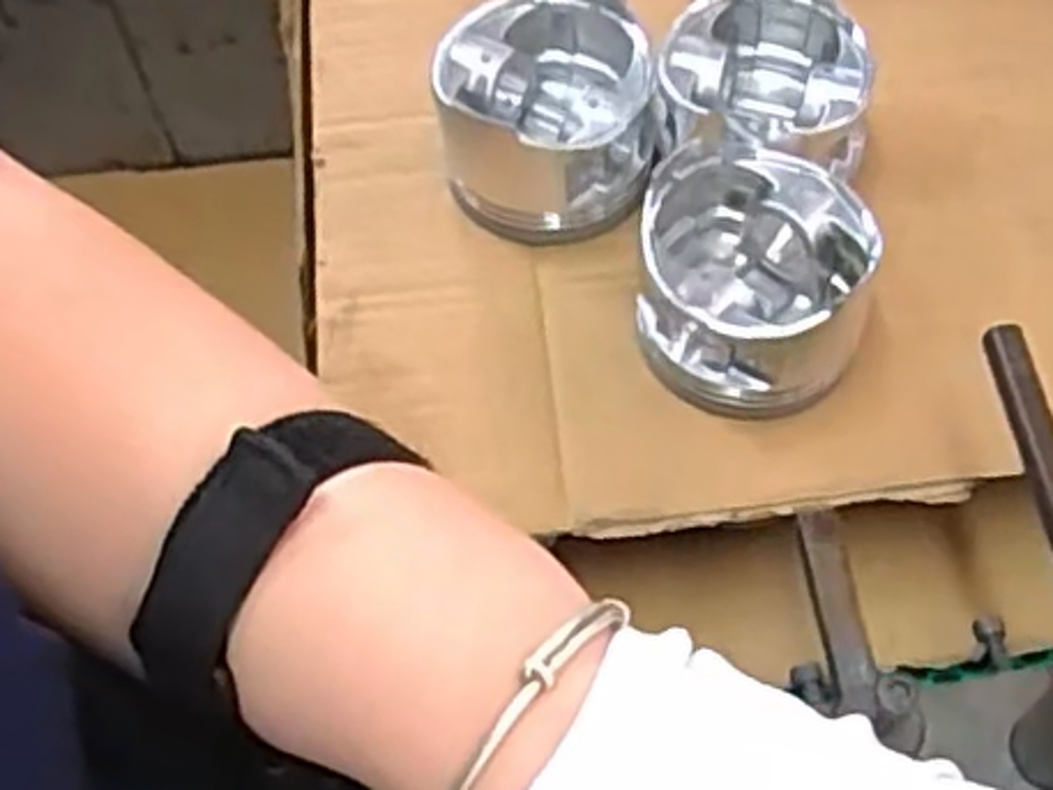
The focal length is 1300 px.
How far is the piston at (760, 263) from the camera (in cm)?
47.5
